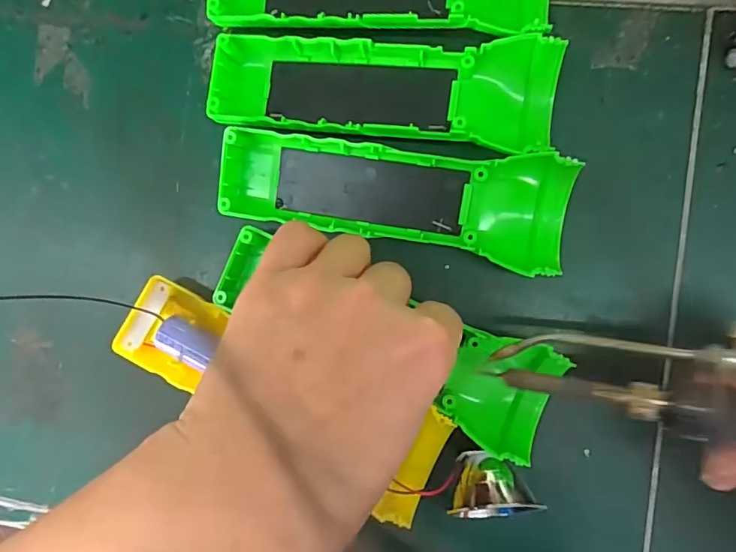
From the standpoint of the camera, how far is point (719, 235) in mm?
228

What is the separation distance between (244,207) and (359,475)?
14.9 cm

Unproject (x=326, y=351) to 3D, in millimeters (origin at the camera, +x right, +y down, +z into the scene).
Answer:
(-13, 23, 149)

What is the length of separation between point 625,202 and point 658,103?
4.9 cm

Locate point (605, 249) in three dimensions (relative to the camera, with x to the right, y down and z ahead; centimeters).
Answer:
(11.2, -1.3, 23.3)

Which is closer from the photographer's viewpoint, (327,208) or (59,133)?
(327,208)

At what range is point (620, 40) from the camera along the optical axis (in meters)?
0.23

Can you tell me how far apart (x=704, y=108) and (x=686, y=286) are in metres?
0.08

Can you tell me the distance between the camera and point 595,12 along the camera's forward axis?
9.34 inches

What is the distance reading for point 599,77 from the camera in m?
0.23

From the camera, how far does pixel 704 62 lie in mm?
230

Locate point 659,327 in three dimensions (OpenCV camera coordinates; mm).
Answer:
(133, 24, 227)

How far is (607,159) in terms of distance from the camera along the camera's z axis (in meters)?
0.23

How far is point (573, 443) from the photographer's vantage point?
0.23 metres

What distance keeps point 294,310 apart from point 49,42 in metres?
0.23

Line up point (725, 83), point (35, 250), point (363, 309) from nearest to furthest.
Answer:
point (363, 309)
point (725, 83)
point (35, 250)

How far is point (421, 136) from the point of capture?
22.5cm

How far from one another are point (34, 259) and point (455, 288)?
223mm

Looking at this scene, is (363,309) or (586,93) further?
(586,93)

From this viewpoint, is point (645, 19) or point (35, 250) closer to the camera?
point (645, 19)

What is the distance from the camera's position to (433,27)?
228 mm

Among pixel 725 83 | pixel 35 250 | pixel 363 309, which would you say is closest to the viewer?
pixel 363 309
